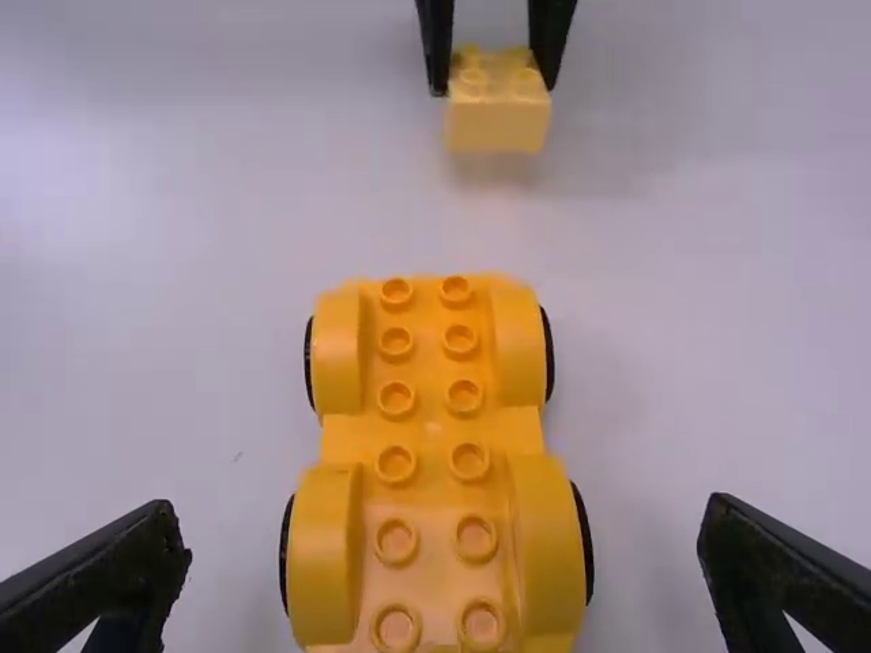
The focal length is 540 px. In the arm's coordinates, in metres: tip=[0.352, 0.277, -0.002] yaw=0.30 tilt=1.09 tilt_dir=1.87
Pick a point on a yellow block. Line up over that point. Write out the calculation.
Yellow block: at (498, 121)
Where the gripper would land: (441, 551)
Gap right in the image: about 0.019 m
Gap up in the image: about 0.129 m
Image right, in the arm's axes = (cos(yaw), sin(yaw)) = (cos(0.30), sin(0.30)) = (0.955, 0.296)
Image up, in the arm's axes = (-sin(yaw), cos(yaw)) = (-0.296, 0.955)
Move = gap right * image right + gap up * image up = 0.019 * (0.955, 0.296) + 0.129 * (-0.296, 0.955) = (-0.020, 0.129) m
New position = tip + move = (0.352, 0.277) + (-0.020, 0.129) = (0.332, 0.406) m
Length of the move = sqrt((-0.020)^2 + 0.129^2) = 0.131 m
Lined up already (within 0.02 m)? 0.131 >= 0.02, so no
